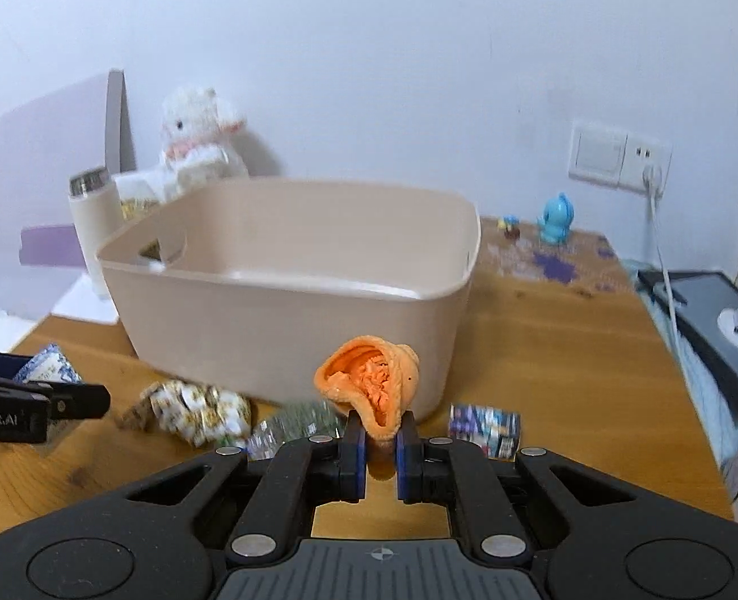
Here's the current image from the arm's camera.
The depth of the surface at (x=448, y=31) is 0.516 meters.
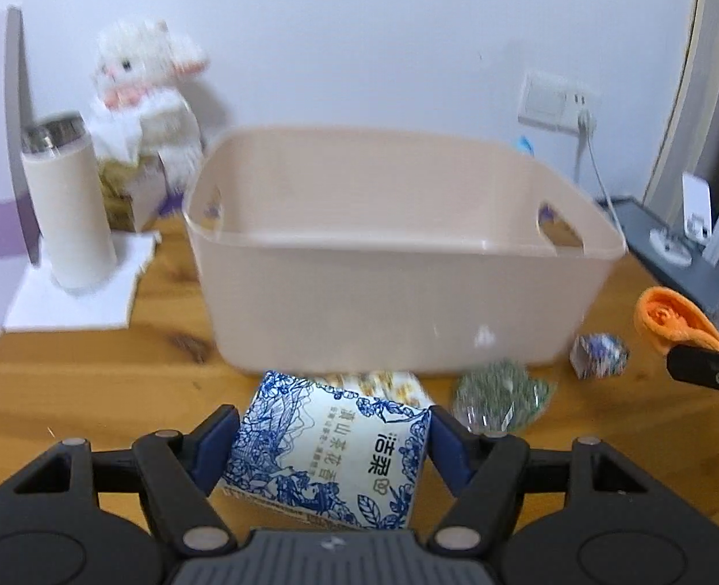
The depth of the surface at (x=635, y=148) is 0.724 meters.
